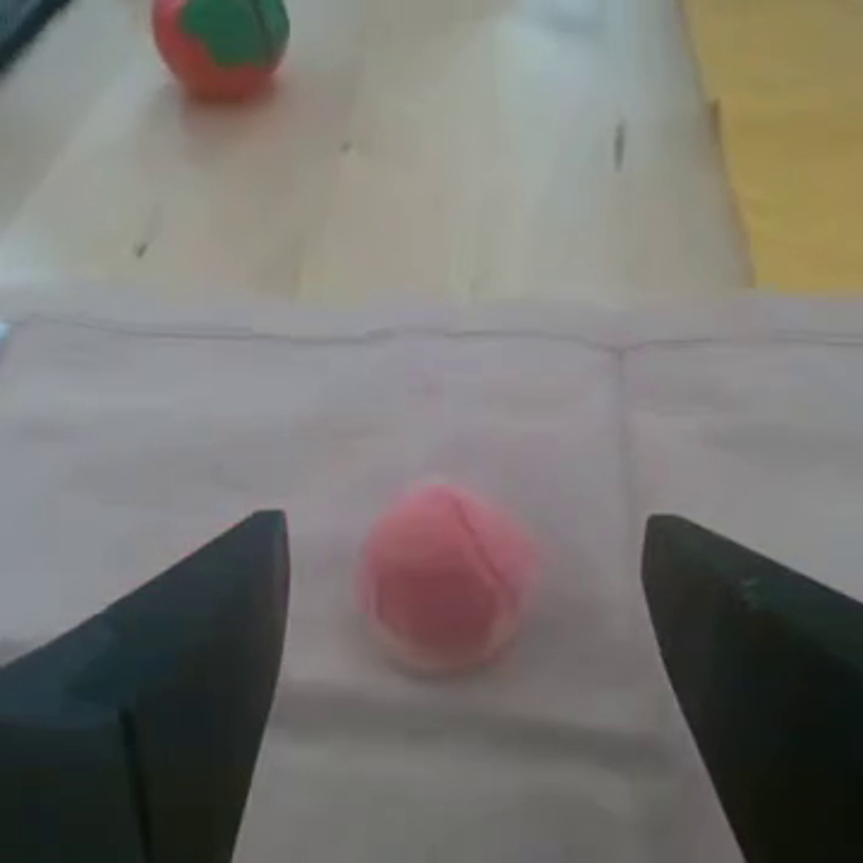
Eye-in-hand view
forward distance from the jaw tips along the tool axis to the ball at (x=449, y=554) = 18 mm.
